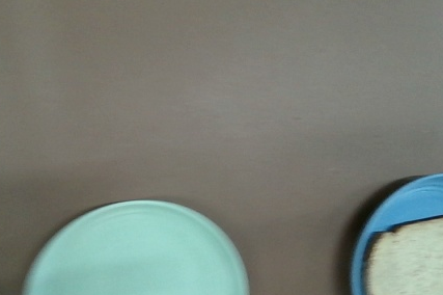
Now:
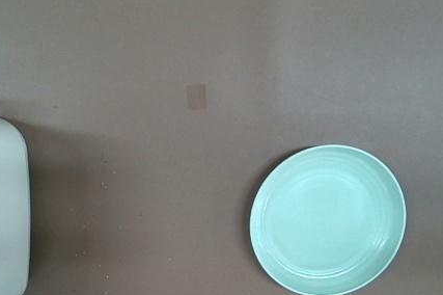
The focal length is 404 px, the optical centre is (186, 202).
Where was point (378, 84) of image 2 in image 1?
[172, 107]
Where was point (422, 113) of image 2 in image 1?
[239, 135]
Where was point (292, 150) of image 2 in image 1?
[74, 215]
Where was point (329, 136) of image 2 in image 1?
[122, 187]
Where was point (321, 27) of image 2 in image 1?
[73, 41]
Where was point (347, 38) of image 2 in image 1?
[114, 52]
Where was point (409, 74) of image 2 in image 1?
[210, 87]
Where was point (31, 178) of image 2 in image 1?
out of view
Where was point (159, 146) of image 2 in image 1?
out of view
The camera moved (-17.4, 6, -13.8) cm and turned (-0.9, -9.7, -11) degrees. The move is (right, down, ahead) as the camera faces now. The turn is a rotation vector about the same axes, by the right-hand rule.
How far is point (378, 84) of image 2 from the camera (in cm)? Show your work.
Match in image 1: (172, 107)
Lens distortion: small
With the camera's turn undone = (172, 107) rotated by (0.9, 9.7, 11) degrees = (260, 105)
Parallax in x = 260 - 378 = -118 px
Pixels from centre = 260 - 186 = 74 px
Depth = (focal length * move right - pixels from centre * move ahead) / parallax = (404 * (-17.4) - 74 * (-13.8)) / (-118) = (-7029.6 - (-1021.2)) / (-118) = -6008.4 / (-118) = 50.9 cm
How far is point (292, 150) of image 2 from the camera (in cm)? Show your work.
Match in image 1: (74, 215)
Lens distortion: small
With the camera's turn undone = (74, 215) rotated by (0.9, 9.7, 11) degrees = (145, 194)
Parallax in x = 145 - 292 = -147 px
Pixels from centre = 145 - 186 = -41 px
Depth = (focal length * move right - pixels from centre * move ahead) / parallax = (404 * (-17.4) - (-41) * (-13.8)) / (-147) = (-7029.6 - 565.8) / (-147) = -7595.4 / (-147) = 51.7 cm
